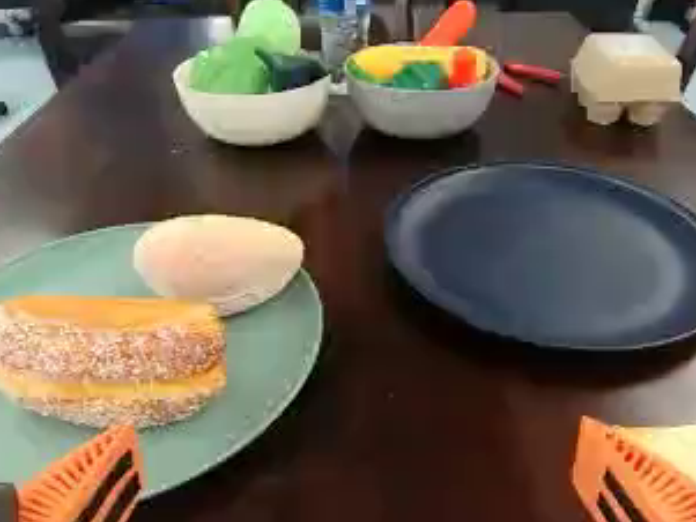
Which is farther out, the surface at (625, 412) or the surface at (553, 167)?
the surface at (553, 167)
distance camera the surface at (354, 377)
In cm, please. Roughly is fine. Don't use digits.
thirty-three centimetres
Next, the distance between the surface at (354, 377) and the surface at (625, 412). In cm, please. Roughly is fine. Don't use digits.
sixteen centimetres
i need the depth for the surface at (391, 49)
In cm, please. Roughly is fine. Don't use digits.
sixty-two centimetres
